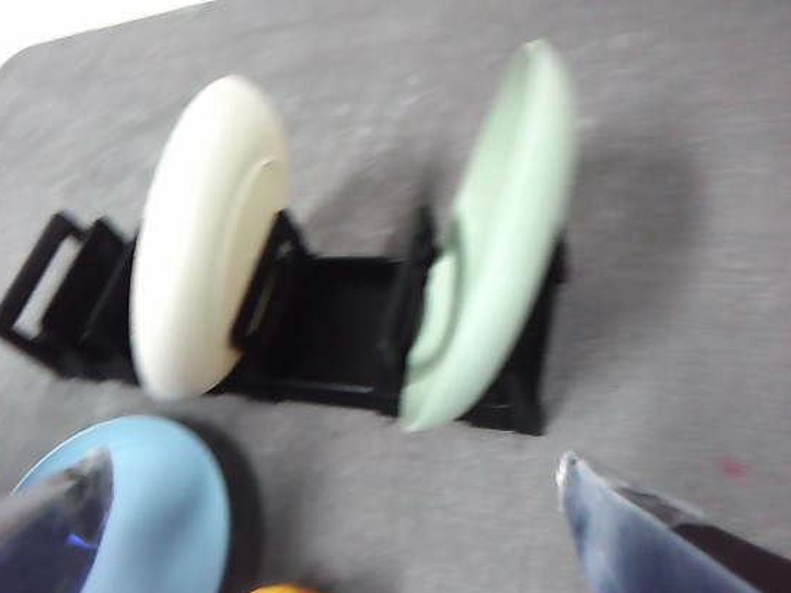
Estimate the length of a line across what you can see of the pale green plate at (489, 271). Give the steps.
Real size ≈ 15.8 cm
Edge pixels: (433, 425), (560, 64)
Size in pixels = √((560 - 433)² + (425 - 64)²) = 383 px
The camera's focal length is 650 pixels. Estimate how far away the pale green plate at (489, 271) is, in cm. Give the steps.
Distance = focal length · real size / size in pixels = 650 · 15.8 / 383 = 26.8 cm
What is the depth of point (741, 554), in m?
0.09
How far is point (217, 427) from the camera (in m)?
0.46
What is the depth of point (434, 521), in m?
0.37
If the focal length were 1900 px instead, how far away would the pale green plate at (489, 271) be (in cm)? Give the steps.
Distance = focal length · real size / size in pixels = 1900 · 15.8 / 383 = 78.4 cm
